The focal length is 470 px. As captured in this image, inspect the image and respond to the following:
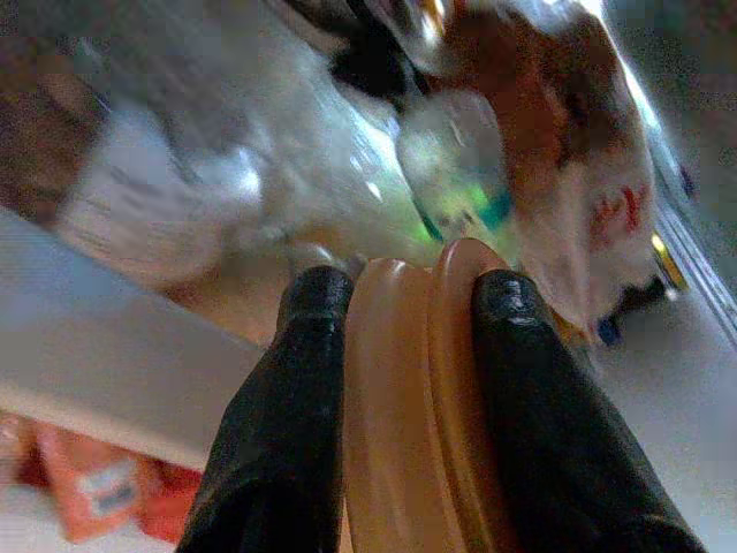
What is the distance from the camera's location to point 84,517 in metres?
0.248

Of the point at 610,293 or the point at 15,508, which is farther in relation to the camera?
the point at 610,293

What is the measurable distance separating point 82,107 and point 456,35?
0.219 metres

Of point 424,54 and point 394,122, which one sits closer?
point 394,122

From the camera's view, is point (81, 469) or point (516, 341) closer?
point (516, 341)

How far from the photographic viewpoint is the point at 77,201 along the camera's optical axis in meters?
0.162

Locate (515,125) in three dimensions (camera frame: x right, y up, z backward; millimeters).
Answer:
(85, 90, -275)

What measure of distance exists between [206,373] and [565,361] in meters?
0.087

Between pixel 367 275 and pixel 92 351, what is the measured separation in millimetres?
60

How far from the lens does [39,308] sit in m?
0.090

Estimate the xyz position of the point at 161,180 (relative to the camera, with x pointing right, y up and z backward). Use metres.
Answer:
(-0.079, 0.036, -0.174)

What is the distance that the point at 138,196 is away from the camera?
0.174 meters

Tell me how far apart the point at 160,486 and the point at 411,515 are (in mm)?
283

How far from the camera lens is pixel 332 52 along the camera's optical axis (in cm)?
27.3

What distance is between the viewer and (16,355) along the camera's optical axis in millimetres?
85

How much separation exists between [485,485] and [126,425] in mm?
77

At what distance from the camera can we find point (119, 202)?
0.562 ft

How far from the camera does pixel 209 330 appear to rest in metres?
0.125

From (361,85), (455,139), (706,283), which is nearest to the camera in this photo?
(455,139)

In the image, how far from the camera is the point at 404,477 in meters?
0.065

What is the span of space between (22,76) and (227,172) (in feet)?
0.242

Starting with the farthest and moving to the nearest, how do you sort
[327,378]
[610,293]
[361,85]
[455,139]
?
[610,293] → [361,85] → [455,139] → [327,378]

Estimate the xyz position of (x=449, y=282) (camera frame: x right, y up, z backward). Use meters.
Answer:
(0.014, -0.001, -0.086)
